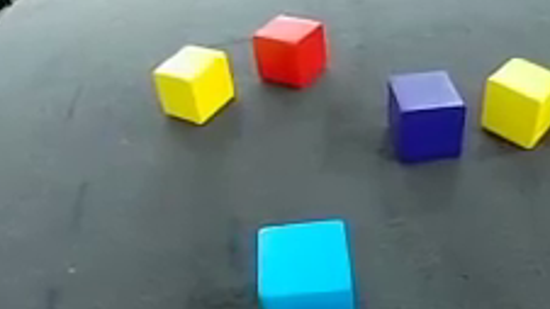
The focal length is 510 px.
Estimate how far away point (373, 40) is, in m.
0.32
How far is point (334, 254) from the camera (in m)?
0.17
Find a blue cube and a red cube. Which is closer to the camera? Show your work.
Blue cube: pixel (305, 261), depth ≈ 16.9 cm
Red cube: pixel (288, 45), depth ≈ 27.3 cm
Depths: 16.9 < 27.3
Closer to the camera: blue cube
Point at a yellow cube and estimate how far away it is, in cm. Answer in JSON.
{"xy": [191, 79], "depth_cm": 25.8}
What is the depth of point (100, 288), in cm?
21.0
